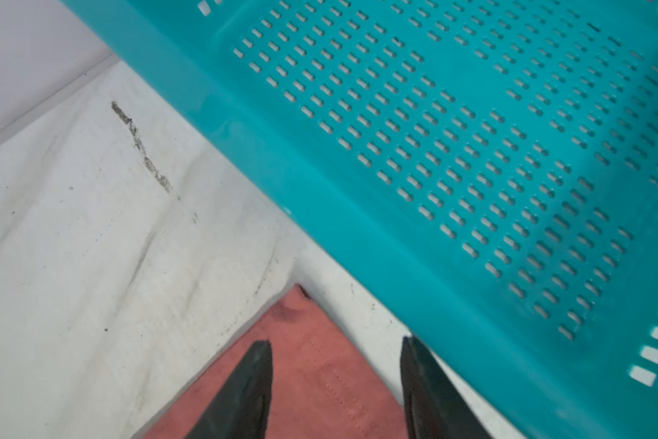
Query: Annotating this image, I draw a line starting at the gripper and ending at the marble at <101, 253>. Does it head left or right?
Result: left
Query: For a narrow frame that holds only half the photo, left or right, which half should go in so the part of the teal basket at <489, 98> is included?
Result: right
